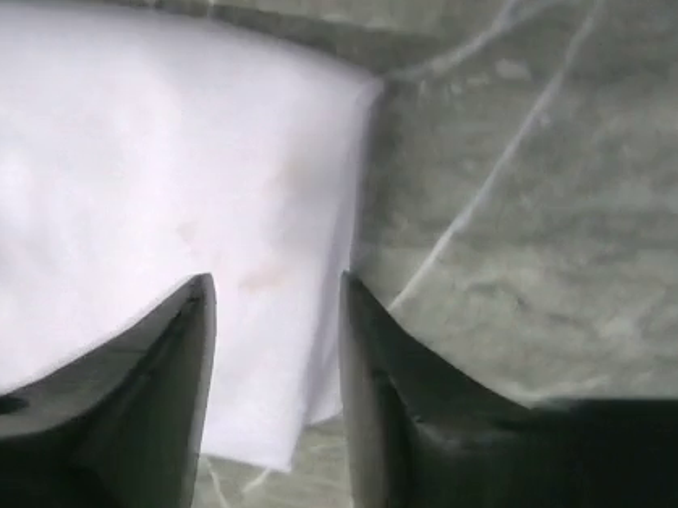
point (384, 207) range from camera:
22cm.
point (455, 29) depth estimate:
17cm.
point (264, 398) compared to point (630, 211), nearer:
Point (630, 211).
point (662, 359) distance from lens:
24cm.
